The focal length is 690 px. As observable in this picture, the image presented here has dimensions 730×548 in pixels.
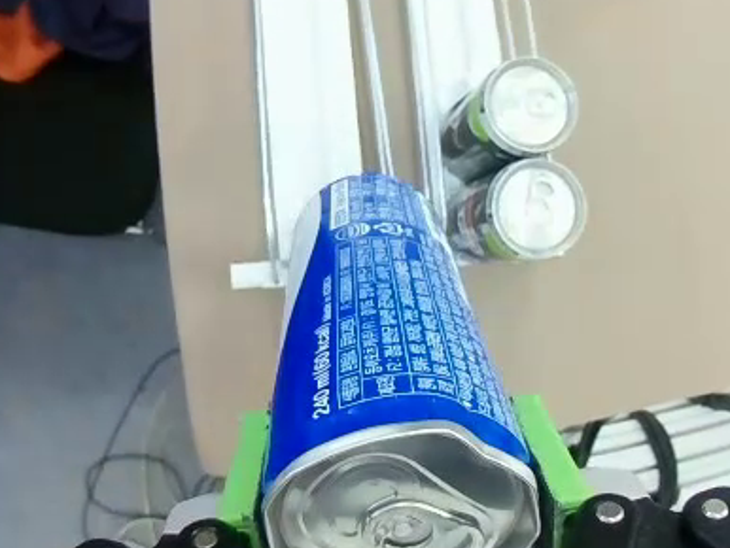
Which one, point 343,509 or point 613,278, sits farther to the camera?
point 613,278

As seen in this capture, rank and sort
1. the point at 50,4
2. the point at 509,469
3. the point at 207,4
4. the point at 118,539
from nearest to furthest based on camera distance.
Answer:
the point at 509,469 < the point at 207,4 < the point at 50,4 < the point at 118,539

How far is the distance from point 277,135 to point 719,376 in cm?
41.2

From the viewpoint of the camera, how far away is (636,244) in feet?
1.705

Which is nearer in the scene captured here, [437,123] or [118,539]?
[437,123]

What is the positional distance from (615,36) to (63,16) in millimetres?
793

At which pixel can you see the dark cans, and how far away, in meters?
[526,210], 0.360 meters

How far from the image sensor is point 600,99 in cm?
51.6

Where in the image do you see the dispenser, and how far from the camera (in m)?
(299, 46), 0.491 m

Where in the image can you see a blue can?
(386, 325)

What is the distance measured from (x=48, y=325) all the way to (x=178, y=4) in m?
1.065

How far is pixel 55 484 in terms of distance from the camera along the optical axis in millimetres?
1352

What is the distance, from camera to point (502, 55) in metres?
0.508

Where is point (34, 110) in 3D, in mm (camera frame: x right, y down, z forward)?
(-513, -246, 961)

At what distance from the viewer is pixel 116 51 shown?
37.56 inches

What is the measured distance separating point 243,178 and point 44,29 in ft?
2.127

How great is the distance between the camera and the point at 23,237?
1.352m

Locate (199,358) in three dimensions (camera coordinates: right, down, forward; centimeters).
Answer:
(-12.1, 6.3, 49.3)

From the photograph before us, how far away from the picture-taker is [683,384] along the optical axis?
52.4 cm

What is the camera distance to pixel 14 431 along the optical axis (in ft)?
4.417
